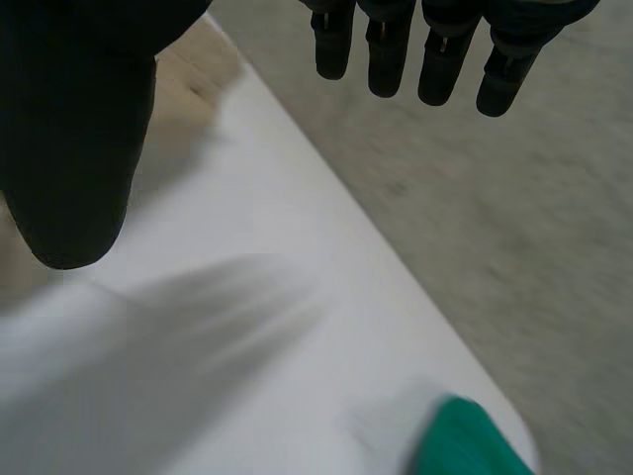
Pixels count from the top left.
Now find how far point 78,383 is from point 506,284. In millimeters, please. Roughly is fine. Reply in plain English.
Roughly 589 mm.
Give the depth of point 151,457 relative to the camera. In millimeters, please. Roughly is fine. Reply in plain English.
Its depth is about 191 mm.
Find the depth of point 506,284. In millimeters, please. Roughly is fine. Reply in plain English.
605 mm.
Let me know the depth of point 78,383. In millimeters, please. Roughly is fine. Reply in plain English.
About 189 mm.
